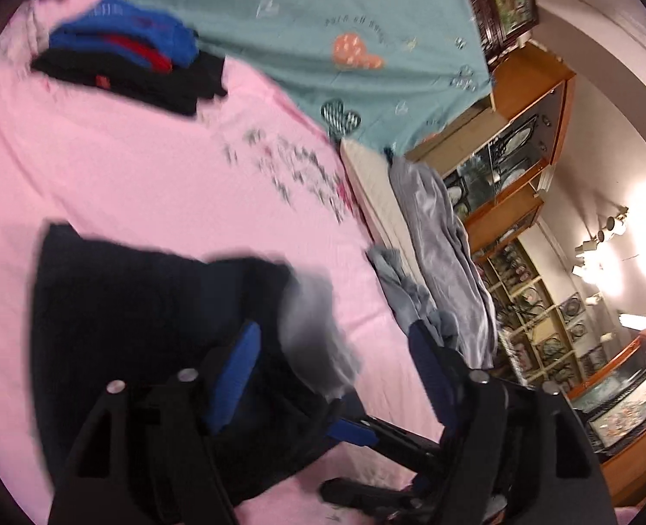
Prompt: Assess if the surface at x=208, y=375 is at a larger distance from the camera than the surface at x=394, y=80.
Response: nope

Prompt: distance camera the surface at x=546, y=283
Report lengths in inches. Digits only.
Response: 115

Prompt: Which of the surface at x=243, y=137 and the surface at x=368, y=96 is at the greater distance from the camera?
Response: surface at x=368, y=96

